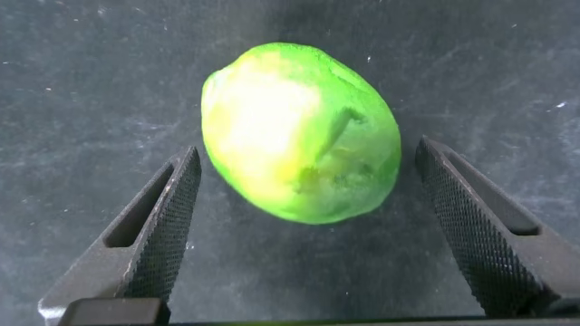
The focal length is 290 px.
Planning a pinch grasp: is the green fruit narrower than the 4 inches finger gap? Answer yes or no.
Yes.

